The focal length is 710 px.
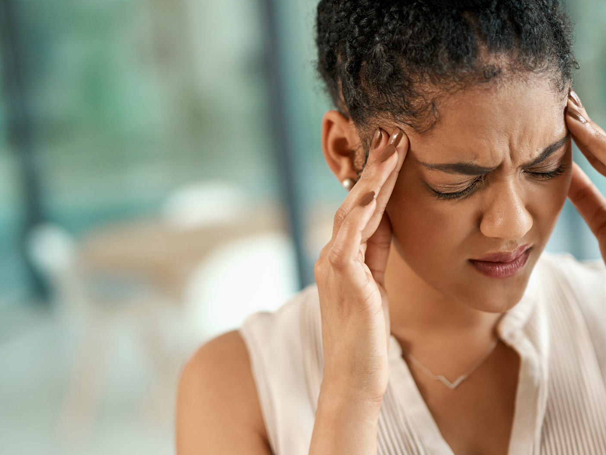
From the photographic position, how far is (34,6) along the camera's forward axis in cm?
397

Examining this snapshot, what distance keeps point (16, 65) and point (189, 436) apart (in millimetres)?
3651

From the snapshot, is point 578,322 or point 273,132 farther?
point 273,132

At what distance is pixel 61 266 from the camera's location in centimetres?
309

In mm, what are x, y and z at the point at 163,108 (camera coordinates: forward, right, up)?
(3881, -756, 644)

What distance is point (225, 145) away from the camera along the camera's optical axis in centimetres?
383

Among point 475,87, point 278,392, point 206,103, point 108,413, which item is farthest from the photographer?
point 206,103

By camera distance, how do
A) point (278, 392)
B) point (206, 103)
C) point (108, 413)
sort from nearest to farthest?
point (278, 392) < point (108, 413) < point (206, 103)

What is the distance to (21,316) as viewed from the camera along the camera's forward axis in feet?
13.7

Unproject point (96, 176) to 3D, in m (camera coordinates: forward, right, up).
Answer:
(4.11, -1.19, 0.29)

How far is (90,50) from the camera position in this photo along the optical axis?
3940mm

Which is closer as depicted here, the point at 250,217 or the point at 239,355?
the point at 239,355

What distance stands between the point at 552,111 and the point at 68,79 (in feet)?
12.0

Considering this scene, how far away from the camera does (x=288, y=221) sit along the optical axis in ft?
10.9

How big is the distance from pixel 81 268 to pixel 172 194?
0.80 m

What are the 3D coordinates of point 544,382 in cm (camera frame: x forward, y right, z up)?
(108, 36, -23)

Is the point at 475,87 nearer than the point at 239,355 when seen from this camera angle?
Yes

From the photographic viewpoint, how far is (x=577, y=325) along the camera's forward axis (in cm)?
114

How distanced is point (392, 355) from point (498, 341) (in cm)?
18

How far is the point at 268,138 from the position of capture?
3.80 meters

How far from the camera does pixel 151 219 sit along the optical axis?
12.7 feet

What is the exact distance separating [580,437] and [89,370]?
2.64m

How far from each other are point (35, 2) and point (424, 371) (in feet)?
11.8
